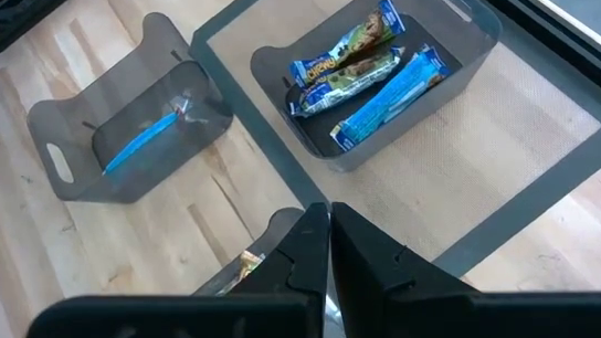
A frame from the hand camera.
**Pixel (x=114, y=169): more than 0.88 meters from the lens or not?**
No

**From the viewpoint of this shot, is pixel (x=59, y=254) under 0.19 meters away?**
No

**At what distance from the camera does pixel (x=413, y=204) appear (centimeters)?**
35.2 centimeters

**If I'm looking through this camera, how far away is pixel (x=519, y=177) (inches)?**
13.2 inches

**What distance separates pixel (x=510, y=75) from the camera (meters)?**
0.361 meters

